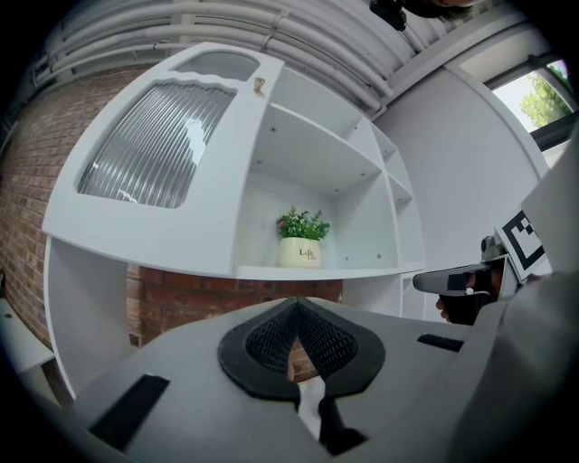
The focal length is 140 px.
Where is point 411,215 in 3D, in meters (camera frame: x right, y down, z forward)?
(0.530, -0.066, 0.506)

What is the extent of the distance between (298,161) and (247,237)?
269mm

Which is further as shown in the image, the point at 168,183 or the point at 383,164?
the point at 383,164

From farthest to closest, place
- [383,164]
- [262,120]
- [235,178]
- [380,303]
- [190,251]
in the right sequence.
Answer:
1. [383,164]
2. [380,303]
3. [262,120]
4. [235,178]
5. [190,251]

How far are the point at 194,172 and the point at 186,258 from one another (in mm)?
90

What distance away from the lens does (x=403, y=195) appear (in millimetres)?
499

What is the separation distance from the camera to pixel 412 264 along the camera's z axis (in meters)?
0.361

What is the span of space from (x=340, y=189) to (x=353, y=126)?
0.329 metres

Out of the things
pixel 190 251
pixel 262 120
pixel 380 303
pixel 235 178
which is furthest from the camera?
pixel 380 303

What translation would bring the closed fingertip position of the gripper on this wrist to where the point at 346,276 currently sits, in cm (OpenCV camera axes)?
(7.9, 2.2, 10.0)

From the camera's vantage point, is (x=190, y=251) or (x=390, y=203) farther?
(x=390, y=203)

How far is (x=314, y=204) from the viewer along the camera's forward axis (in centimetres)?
52.0

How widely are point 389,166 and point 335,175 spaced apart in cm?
45.0

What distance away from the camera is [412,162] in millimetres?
766

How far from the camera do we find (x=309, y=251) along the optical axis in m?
0.346

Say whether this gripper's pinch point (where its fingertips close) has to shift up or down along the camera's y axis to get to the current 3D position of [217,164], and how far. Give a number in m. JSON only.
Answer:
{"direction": "up", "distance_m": 0.129}

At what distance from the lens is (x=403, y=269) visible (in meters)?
0.313

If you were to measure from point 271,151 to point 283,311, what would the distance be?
1.245 feet

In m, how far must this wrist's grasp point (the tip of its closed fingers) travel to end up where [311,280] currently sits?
0.441

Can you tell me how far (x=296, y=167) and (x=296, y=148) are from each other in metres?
0.079

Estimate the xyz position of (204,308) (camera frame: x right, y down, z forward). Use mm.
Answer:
(-267, 238, 339)

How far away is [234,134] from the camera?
15.1cm

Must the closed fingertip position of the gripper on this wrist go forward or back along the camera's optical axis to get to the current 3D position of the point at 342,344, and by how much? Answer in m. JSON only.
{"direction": "back", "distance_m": 0.054}

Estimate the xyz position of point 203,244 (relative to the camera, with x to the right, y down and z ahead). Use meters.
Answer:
(-0.085, 0.013, 0.115)

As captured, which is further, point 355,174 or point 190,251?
point 355,174

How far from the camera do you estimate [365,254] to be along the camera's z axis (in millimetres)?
403

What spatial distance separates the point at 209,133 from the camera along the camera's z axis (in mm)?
138
